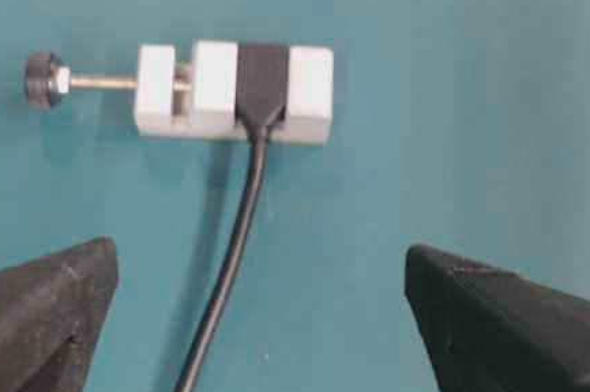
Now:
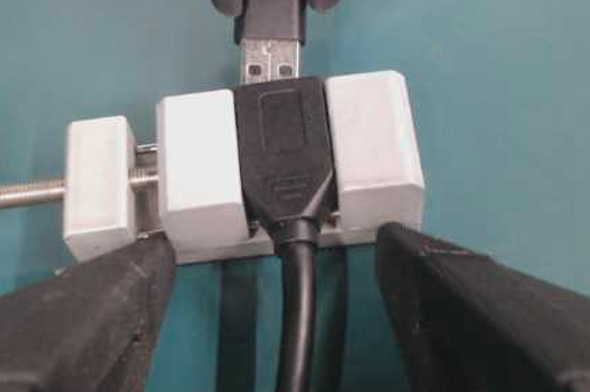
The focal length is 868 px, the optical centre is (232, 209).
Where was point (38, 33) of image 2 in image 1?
out of view
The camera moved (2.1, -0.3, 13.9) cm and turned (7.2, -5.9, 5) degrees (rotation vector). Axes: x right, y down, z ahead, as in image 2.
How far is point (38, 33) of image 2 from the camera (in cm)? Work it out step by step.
Match in image 1: out of view, so can't triangulate
Estimated depth ≈ 17.6 cm
